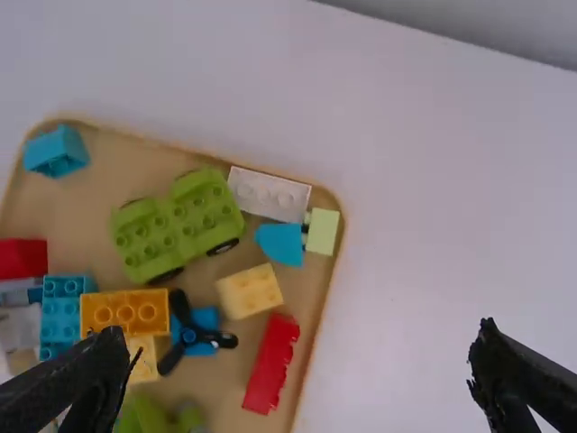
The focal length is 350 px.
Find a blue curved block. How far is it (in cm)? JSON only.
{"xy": [279, 241], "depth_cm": 25.2}
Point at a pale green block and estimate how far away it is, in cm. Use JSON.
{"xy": [321, 239], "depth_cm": 25.3}
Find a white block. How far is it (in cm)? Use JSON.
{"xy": [279, 198], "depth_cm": 27.4}
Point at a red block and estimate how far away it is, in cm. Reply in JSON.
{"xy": [283, 331], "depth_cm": 24.8}
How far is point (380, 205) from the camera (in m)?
0.29
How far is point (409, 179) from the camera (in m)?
0.29
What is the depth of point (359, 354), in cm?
27.7
